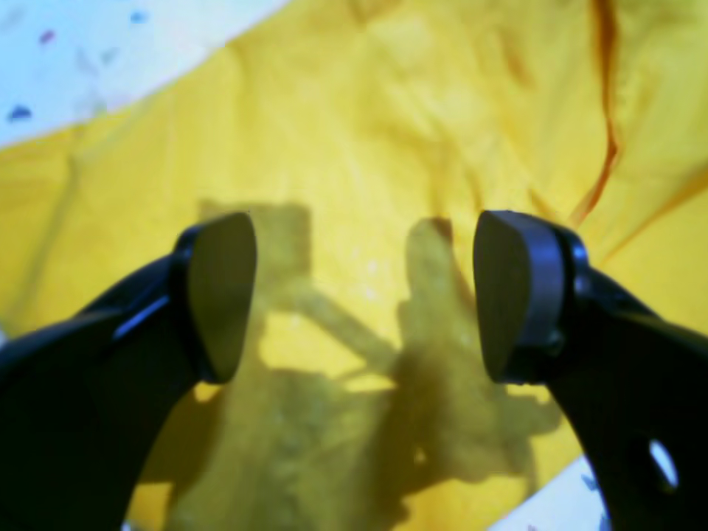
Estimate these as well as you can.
The camera's distance to the surface at [122, 355] comes out to 66 mm.
The surface at [251, 483] appears at a camera distance of 141 mm.
The surface at [461, 372] has a depth from the camera of 147 mm.
The camera's distance to the surface at [677, 168] comes out to 147 mm.
